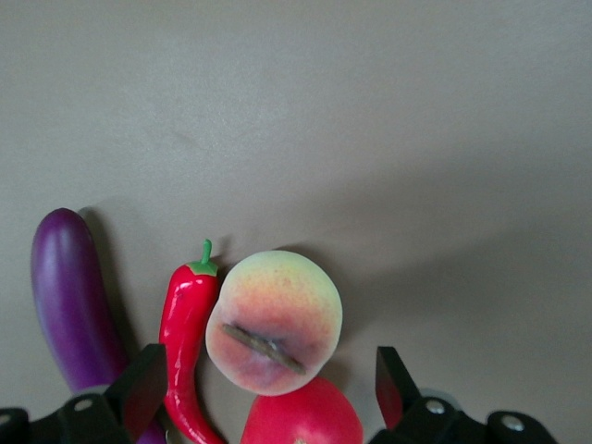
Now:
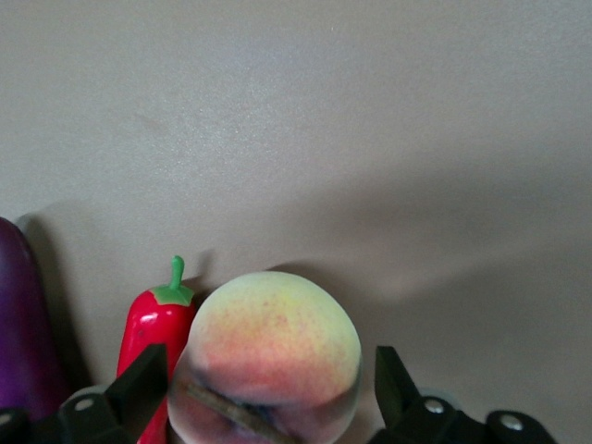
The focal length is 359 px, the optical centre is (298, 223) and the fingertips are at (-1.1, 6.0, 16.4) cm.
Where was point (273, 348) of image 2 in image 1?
[281, 299]
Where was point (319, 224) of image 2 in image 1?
[315, 216]
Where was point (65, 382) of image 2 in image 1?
[117, 338]
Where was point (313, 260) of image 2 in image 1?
[308, 242]
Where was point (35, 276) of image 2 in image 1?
[95, 255]
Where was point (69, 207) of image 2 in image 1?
[119, 202]
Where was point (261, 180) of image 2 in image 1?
[268, 183]
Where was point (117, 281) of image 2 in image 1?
[156, 259]
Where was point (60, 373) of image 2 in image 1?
[114, 330]
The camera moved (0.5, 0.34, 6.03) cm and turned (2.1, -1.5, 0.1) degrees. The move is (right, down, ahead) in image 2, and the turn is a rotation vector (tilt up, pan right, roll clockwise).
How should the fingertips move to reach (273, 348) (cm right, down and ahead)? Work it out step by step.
Match in image 1: (281, 299)
Lens distortion: small
With the camera's turn undone = (281, 299) rotated by (-2.1, 1.5, -0.1) degrees = (290, 313)
Parallax in y = 313 - 348 = -35 px
Pixels from centre = 313 - 223 = 90 px
Depth = (focal length × move down - pixels from centre × move ahead) / parallax = (359 × 0.34 - 90 × 6.03) / (-35) = (122.06 - 542.7) / (-35) = -420.64 / (-35) = 12.0 cm
Right of the camera = (x - centre x) × depth / focal length = (273 - 298) × 12.0 / 359 = -0.8 cm
Down from the camera = (y - centre y) × depth / focal length = (348 - 223) × 12.0 / 359 = 4.2 cm
Offset = (right, down, depth) - fingertips = (-0.8, 4.2, 12.0) - (-1.1, 6.0, 16.4) = (0.3, -1.8, -4.4) cm
If I closed now, would that point be between the fingertips? no
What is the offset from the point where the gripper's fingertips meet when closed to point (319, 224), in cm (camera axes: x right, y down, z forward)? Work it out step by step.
Match in image 1: (315, 216)
Lens distortion: small
With the camera's turn undone = (315, 216) rotated by (-2.1, 1.5, -0.1) degrees = (324, 229)
Parallax in x = 324 - 319 = 5 px, too small to triangulate
Depth by eye ≈ 18.0 cm
Right of the camera = (x - centre x) × depth / focal length = (319 - 298) × 18.0 / 359 = 1.1 cm
Down from the camera = (y - centre y) × depth / focal length = (224 - 223) × 18.0 / 359 = 0.1 cm
Offset = (right, down, depth) - fingertips = (1.1, 0.1, 18.0) - (-1.1, 6.0, 16.4) = (2.2, -5.9, 1.6) cm
If I closed now, would that point be between the fingertips? no
